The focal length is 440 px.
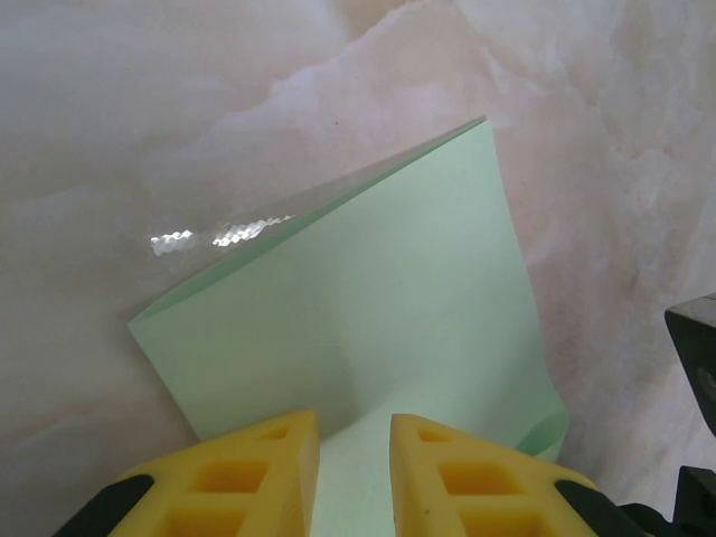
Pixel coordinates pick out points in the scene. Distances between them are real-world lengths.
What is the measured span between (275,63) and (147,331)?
0.171 ft

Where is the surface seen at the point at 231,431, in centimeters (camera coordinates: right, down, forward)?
(-2.3, 3.0, 8.3)

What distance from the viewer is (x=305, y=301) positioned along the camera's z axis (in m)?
0.09

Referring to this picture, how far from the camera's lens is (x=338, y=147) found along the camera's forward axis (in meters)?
0.09

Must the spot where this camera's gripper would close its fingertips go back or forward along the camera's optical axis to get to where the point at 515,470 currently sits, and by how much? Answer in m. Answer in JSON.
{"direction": "back", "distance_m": 0.027}

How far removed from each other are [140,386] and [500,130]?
10.3cm

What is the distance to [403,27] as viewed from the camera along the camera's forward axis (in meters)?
0.09

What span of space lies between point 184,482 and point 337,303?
0.140ft

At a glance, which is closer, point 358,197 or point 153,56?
point 153,56

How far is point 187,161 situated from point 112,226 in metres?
0.02

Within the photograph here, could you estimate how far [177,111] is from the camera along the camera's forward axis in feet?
0.23

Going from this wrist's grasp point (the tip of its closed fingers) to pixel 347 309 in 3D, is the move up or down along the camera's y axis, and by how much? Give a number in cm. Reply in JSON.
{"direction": "up", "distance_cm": 2.6}

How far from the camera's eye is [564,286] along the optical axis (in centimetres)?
14.0

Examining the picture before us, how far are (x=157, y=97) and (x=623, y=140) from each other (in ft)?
0.49

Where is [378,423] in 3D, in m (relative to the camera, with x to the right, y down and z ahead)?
(0.007, 0.035, 0.103)

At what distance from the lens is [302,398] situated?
3.53 inches

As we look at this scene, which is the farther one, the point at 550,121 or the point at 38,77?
the point at 550,121

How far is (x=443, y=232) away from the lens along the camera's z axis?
0.11 meters

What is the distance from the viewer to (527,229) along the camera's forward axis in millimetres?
126

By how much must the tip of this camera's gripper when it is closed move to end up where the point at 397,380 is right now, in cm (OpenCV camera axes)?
(1.0, -0.9, 1.0)

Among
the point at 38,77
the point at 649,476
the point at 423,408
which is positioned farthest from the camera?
the point at 649,476

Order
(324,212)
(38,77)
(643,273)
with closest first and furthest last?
(38,77), (324,212), (643,273)

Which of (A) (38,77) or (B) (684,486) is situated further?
(B) (684,486)

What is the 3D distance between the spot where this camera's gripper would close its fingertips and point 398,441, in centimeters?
1.7

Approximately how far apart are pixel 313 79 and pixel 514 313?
8.4 centimetres

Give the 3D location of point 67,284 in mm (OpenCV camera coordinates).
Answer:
(-43, 2, 66)

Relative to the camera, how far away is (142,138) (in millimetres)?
69
